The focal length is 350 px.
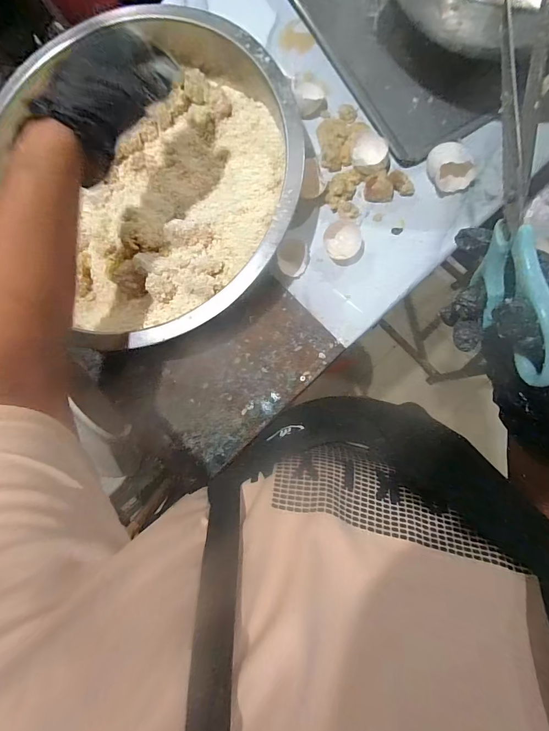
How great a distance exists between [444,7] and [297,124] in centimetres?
18.1

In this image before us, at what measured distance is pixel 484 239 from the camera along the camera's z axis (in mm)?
246

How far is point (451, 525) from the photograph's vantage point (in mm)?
217

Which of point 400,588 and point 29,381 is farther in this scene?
point 29,381

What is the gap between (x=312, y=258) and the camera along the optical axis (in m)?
0.41

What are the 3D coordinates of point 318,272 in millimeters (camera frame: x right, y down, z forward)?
(51, -109, 410)

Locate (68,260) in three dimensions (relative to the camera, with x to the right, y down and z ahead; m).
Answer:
(-0.164, -0.084, 0.280)

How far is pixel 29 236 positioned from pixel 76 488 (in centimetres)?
17.7

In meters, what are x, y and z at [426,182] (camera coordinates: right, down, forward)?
(0.173, -0.209, 0.400)

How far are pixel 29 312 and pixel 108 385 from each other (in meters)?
0.20

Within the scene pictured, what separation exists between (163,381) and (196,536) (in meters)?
0.25

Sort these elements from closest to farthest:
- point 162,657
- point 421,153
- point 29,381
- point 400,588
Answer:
point 162,657 → point 400,588 → point 29,381 → point 421,153

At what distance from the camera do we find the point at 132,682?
143 mm

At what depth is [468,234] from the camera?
0.830ft

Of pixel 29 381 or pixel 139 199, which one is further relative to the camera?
pixel 139 199

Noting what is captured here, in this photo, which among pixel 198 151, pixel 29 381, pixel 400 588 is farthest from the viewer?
pixel 198 151

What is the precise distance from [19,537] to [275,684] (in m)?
0.14

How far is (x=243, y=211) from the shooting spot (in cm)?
36.6

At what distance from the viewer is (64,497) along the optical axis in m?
0.20

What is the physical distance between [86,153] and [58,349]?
0.15 metres

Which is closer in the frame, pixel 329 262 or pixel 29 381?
pixel 29 381

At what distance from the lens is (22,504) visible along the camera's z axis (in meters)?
0.19

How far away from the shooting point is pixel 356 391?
4.241 feet
